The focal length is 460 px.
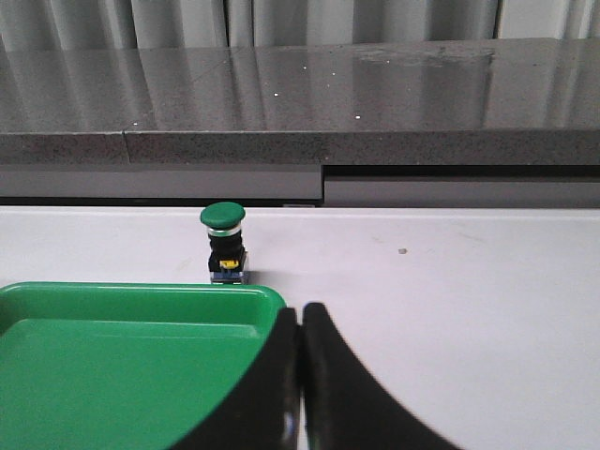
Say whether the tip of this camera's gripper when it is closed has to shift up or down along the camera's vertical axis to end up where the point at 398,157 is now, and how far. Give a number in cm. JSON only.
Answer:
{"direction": "up", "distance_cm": 9.3}

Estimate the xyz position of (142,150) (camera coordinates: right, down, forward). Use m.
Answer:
(-0.177, -0.073, 0.532)

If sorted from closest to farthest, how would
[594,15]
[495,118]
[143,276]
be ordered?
1. [143,276]
2. [495,118]
3. [594,15]

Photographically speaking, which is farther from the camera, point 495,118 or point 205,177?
point 205,177

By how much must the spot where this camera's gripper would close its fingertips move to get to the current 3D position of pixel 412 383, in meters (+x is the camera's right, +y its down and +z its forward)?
(0.077, 0.085, 0.205)

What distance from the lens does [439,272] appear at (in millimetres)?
432

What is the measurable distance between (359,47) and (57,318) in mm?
793

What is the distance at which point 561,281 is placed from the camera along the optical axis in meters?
0.41

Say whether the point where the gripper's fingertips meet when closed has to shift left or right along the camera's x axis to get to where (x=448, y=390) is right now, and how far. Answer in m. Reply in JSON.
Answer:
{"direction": "right", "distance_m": 0.100}

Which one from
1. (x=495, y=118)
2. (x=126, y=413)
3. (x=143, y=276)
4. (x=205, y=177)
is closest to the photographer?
(x=126, y=413)

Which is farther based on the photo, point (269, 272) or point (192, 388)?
point (269, 272)

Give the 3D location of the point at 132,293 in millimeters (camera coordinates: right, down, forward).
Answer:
(-136, 66, 384)

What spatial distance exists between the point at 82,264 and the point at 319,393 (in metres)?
0.45

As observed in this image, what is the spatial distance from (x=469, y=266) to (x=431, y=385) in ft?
0.51

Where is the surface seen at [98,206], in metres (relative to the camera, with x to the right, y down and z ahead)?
(-0.248, -0.009, 0.582)

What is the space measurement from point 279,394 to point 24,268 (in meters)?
0.48

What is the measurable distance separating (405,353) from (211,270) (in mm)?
174

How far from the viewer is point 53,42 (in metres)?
1.07

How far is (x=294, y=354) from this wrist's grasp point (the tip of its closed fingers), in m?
0.03

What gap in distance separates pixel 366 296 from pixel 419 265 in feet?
0.23

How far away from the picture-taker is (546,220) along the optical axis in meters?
0.51

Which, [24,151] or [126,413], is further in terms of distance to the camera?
[24,151]

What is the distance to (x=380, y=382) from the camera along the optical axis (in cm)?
32.4

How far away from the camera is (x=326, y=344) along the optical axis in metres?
0.09

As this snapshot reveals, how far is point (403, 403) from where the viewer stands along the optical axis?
0.31 m

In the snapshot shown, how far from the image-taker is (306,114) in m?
0.56

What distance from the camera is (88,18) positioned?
3.348 feet
